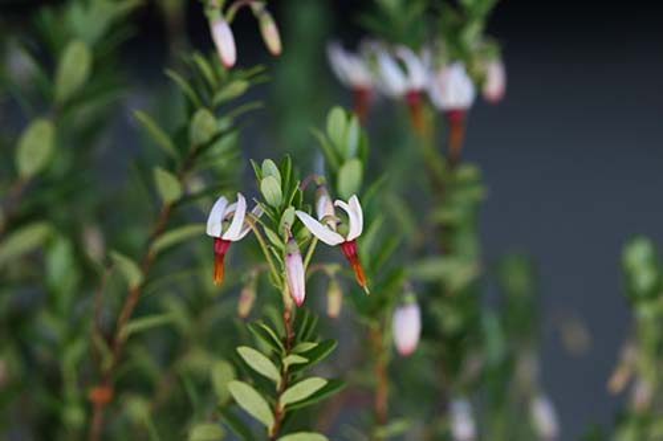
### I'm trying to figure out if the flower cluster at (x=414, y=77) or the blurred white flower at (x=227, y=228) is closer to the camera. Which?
The blurred white flower.

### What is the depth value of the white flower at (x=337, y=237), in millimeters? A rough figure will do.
Around 176 mm.

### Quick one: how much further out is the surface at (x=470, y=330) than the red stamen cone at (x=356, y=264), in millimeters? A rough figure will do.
Around 79 mm.

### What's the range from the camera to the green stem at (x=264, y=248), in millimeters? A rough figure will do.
Around 175 mm.

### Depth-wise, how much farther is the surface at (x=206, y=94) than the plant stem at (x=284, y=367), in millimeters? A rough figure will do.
Around 29 mm.

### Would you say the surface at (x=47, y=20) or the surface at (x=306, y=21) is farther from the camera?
The surface at (x=306, y=21).

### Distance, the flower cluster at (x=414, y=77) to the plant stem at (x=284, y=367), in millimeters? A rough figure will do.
Around 75 mm.

